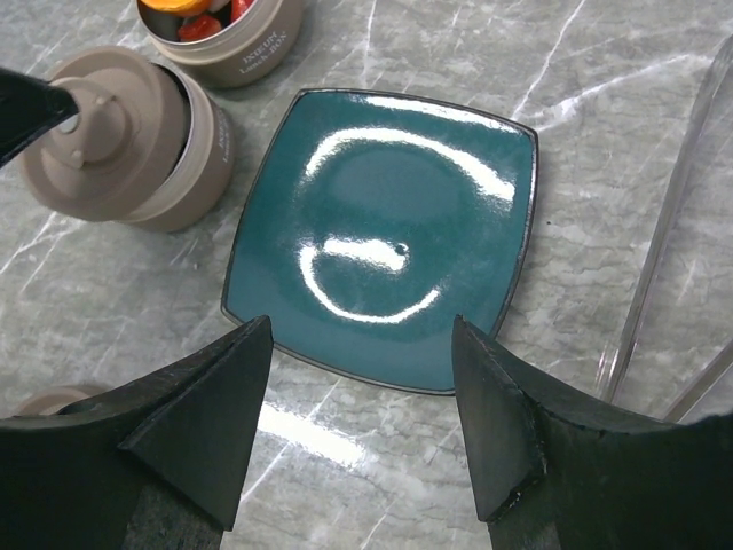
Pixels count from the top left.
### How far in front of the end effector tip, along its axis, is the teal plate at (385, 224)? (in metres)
About 0.131 metres.

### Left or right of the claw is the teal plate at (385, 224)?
Right, no doubt.

